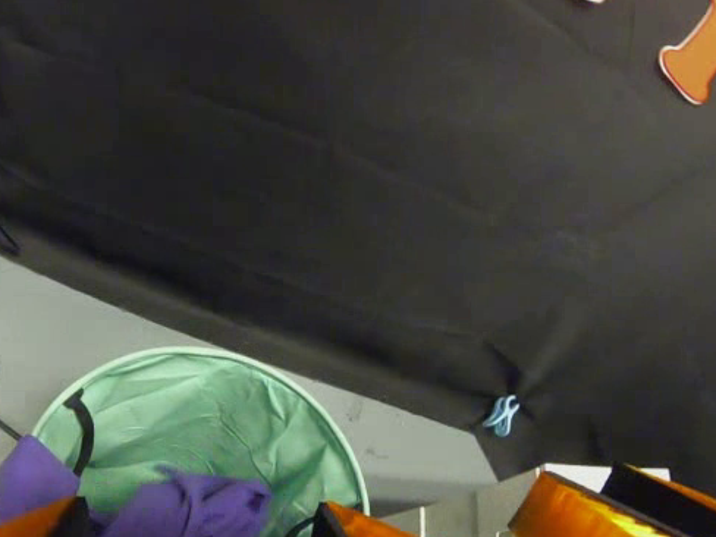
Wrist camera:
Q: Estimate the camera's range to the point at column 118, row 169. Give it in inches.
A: 25
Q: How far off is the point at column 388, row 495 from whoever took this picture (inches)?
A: 36
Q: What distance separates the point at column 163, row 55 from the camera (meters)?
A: 0.49
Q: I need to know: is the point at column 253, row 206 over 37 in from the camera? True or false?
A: False.
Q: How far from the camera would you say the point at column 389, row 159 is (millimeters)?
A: 628
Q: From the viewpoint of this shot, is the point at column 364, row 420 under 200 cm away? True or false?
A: True.
